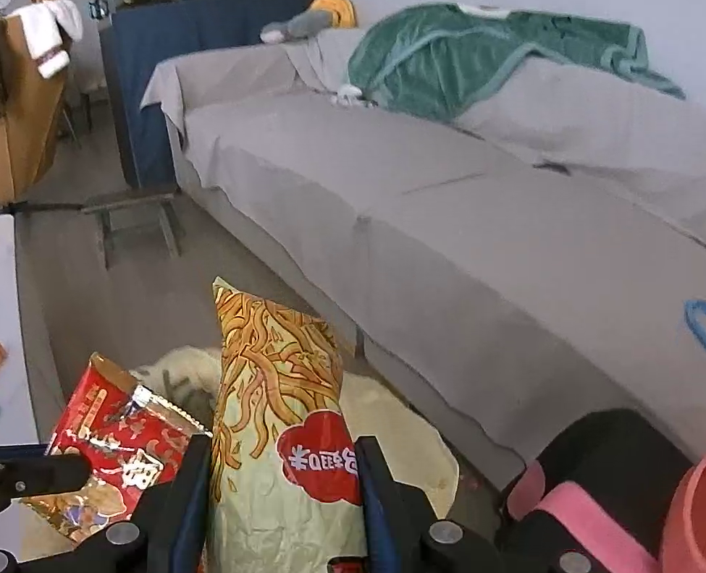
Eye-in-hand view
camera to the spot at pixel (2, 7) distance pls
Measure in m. 3.126
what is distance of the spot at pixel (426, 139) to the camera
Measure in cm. 114.0
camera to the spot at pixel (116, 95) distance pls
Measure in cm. 163.5
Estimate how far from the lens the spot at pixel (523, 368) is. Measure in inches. 22.9
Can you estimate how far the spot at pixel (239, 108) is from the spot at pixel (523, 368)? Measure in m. 1.267
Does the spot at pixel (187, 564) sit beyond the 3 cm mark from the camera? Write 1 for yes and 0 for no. 1
